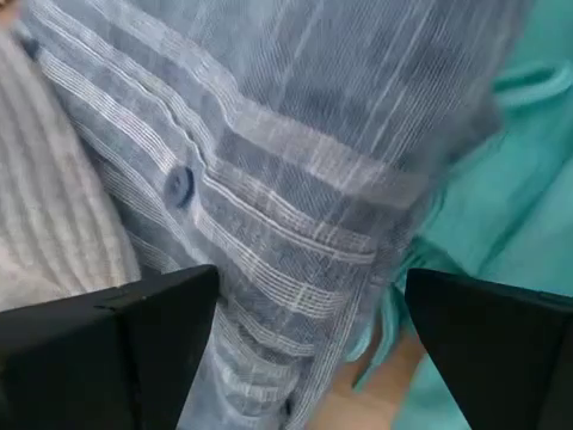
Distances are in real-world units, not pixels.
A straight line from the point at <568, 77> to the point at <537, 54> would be 1.1 cm long.
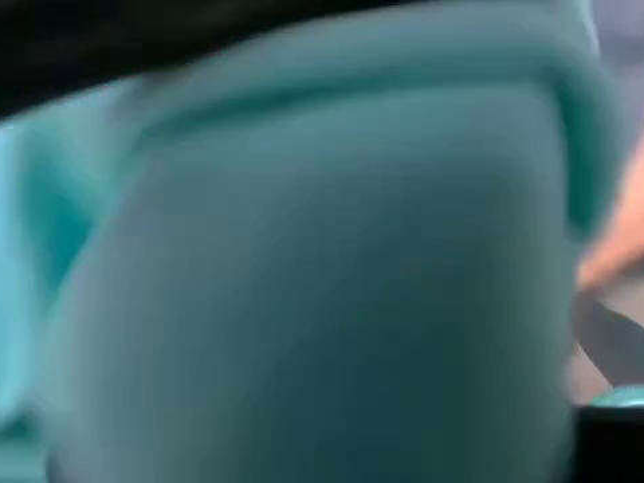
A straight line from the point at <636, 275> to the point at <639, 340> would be 5.1 cm long.
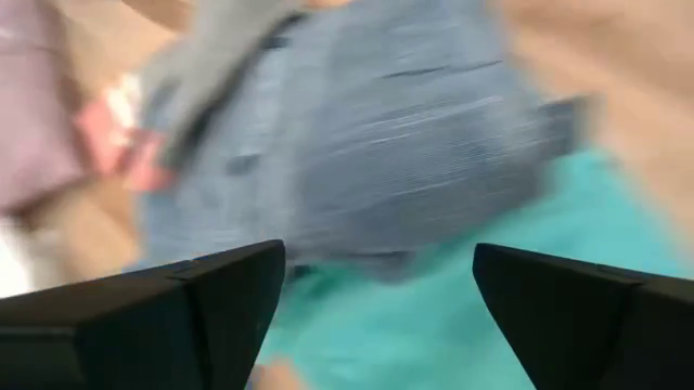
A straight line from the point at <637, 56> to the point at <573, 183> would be 8.8 cm long.
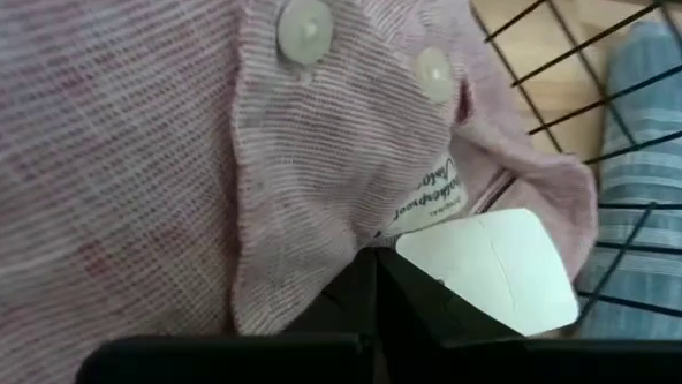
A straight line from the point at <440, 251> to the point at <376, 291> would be 3.9 cm long.
